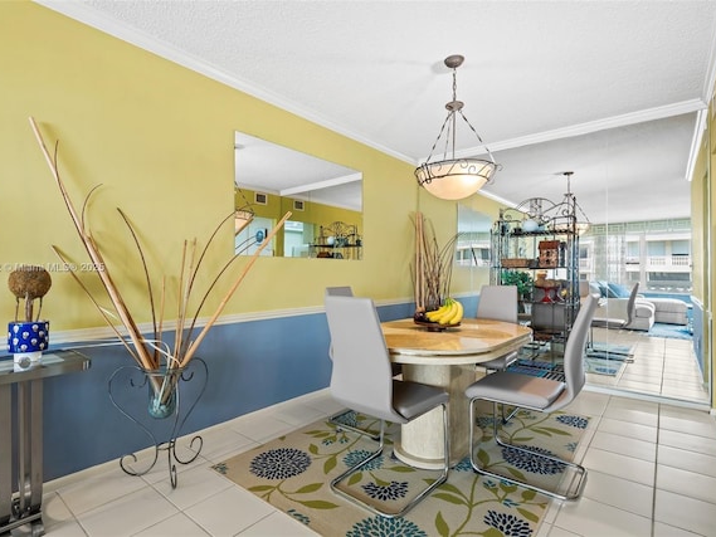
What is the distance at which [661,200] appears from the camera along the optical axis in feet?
11.3

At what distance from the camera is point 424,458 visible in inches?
85.5

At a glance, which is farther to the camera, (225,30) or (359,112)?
(359,112)

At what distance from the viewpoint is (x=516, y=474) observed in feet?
6.75

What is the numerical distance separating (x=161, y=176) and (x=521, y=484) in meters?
2.64

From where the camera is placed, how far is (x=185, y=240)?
7.81ft

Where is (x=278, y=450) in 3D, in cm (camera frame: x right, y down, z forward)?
(-49, 112, 231)

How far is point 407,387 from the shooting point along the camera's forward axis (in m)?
2.00

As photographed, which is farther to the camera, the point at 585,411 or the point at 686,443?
the point at 585,411

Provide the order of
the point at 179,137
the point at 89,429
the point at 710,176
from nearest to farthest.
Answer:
the point at 89,429 → the point at 179,137 → the point at 710,176

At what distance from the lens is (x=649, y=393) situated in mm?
3274

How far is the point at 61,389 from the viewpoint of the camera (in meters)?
1.87

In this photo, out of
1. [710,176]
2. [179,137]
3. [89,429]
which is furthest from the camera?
[710,176]

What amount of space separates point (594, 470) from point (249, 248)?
2.53m

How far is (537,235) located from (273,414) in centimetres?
327

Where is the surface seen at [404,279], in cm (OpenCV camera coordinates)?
(54, 13, 447)

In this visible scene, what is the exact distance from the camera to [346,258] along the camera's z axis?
143 inches

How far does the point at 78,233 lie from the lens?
1939 millimetres

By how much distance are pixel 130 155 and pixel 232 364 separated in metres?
1.48

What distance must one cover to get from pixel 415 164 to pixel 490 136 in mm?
1079

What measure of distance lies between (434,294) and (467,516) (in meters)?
2.80

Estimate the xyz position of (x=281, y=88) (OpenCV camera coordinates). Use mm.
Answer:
(-585, -1364, 2840)

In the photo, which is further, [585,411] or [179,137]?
[585,411]
